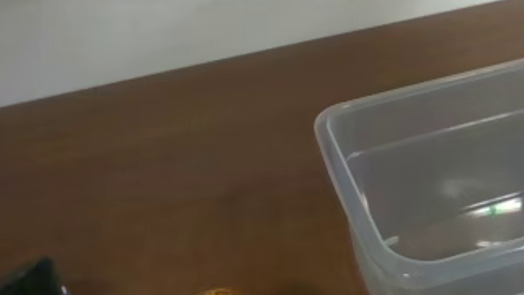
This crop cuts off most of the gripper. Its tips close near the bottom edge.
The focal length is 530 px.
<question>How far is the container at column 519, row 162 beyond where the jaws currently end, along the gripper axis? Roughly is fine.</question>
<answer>Depth-wise, along the approach, the container at column 519, row 162 lies in front of the fingers by 22 cm.</answer>
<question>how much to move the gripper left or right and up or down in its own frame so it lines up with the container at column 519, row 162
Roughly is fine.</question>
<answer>The sideways and vertical offset from the gripper's axis to the container at column 519, row 162 is 13 cm right and 12 cm down.</answer>
